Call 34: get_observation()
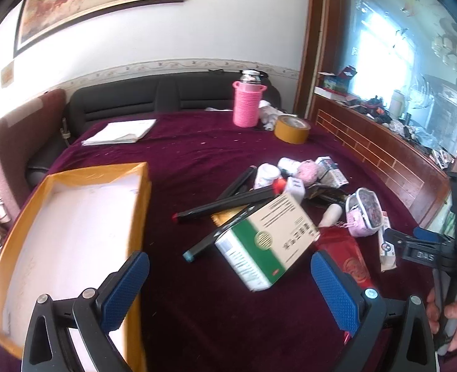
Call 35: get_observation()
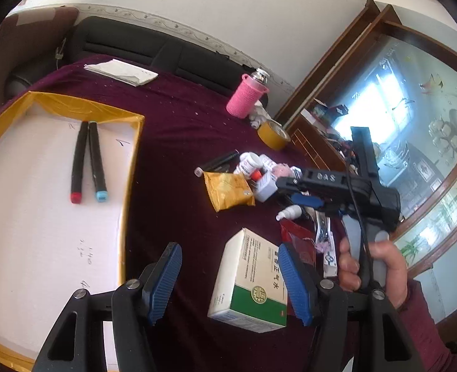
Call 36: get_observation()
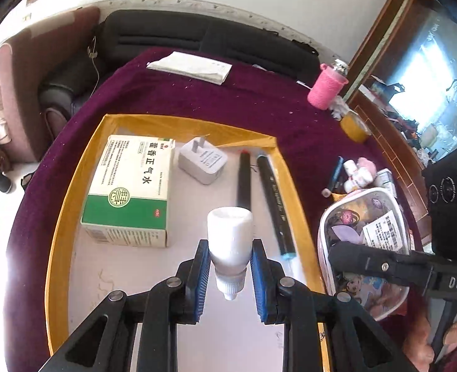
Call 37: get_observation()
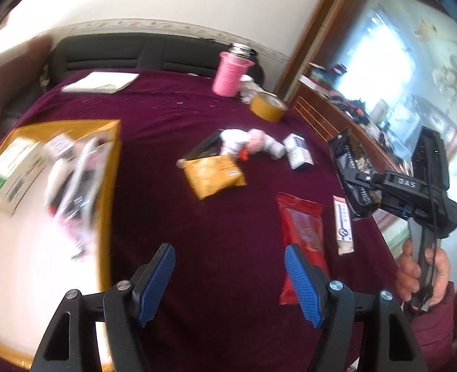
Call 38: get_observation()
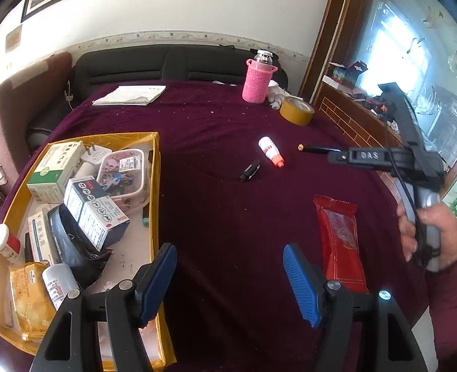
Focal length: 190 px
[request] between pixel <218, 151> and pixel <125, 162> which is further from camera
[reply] Pixel <218, 151>
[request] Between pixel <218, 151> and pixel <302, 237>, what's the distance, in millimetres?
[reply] 208 millimetres
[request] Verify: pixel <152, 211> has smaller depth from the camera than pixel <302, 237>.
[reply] Yes
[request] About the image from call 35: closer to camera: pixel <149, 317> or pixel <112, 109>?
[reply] Pixel <149, 317>
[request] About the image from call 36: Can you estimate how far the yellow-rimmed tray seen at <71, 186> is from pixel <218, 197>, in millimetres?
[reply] 153 millimetres
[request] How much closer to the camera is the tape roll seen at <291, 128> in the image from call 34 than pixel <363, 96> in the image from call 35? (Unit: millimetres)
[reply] 740 millimetres
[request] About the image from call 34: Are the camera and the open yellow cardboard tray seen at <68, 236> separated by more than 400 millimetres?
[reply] No
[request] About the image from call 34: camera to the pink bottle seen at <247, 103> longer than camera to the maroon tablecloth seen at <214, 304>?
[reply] Yes
